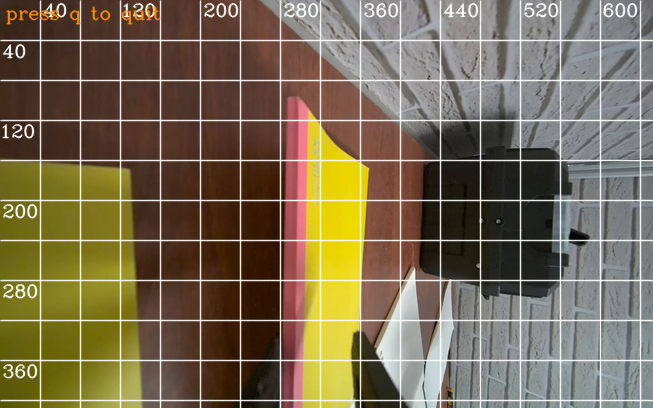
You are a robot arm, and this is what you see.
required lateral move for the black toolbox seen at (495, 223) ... Right
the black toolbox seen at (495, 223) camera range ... 13.0 in
